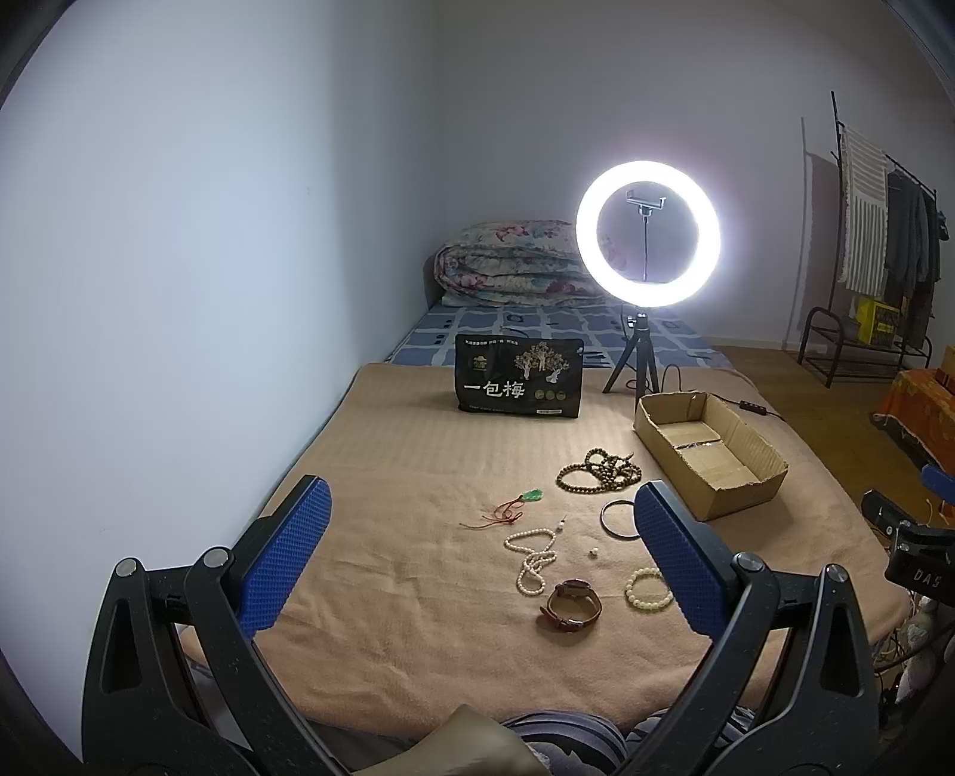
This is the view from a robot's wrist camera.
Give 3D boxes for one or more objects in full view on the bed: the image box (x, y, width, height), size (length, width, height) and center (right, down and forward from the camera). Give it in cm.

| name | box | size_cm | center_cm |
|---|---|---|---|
| brown leather watch | [540, 579, 62, 53] | [5.7, 5.6, 1.9] | [10.1, 23.3, 33.0] |

